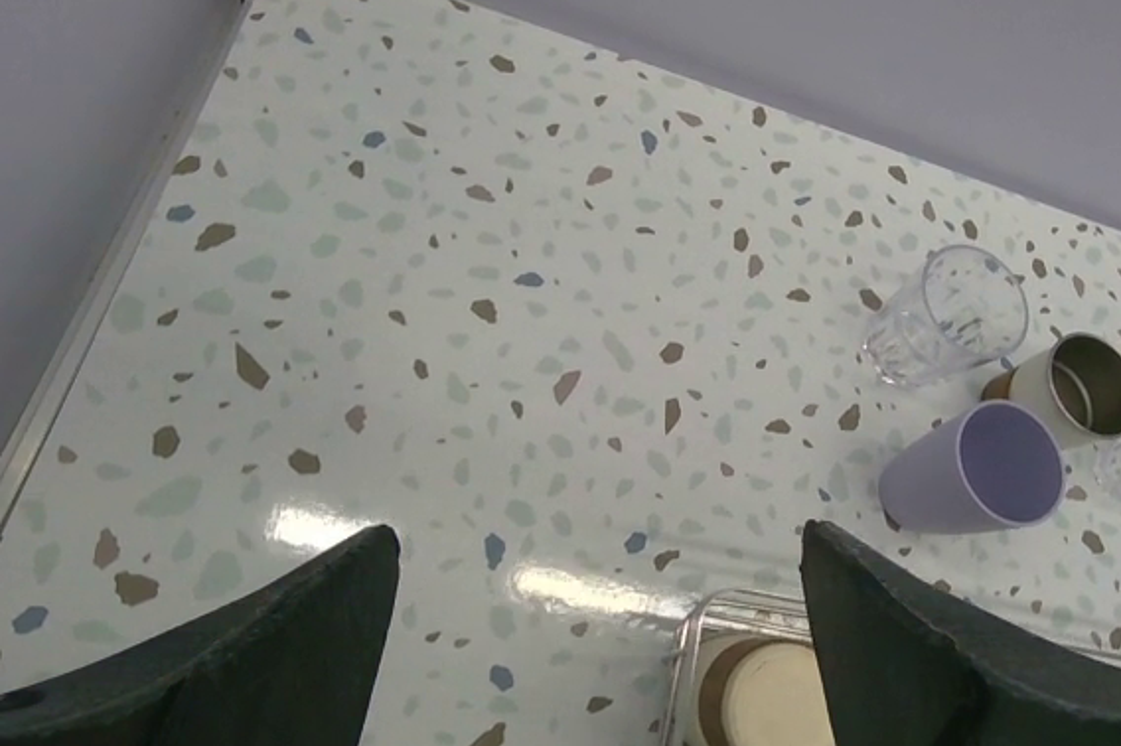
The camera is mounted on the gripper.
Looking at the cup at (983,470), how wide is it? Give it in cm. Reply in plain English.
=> To grasp the cup at (983,470), the gripper must open about 7.1 centimetres.
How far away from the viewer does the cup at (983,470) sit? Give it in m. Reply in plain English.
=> Along the camera's viewing axis, the cup at (983,470) is 0.510 metres out.
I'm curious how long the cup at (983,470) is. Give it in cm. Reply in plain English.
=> The longest measurement of the cup at (983,470) is around 11.2 centimetres.
